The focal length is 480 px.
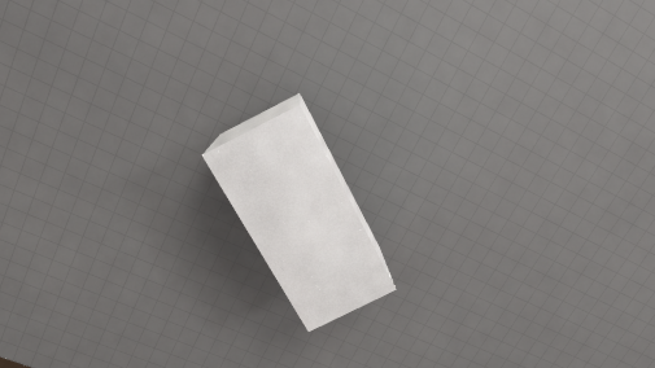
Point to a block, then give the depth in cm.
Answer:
(300, 213), 22.0 cm

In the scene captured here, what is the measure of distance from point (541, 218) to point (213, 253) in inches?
7.68

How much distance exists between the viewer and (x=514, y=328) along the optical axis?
0.305 m

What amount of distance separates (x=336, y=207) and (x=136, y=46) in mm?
132

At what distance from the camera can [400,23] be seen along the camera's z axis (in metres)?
0.249

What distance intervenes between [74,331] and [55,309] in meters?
0.018

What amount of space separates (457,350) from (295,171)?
0.576 ft

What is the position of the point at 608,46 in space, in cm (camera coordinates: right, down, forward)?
(15.4, -7.5, 25.8)

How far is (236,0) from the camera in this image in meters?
0.241

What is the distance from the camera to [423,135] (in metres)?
0.266

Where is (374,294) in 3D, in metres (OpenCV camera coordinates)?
(0.023, 0.054, 0.234)

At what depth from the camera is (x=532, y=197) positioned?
280mm

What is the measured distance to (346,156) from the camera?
267 mm

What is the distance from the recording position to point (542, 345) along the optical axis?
310mm

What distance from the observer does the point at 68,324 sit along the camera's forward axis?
0.286 m
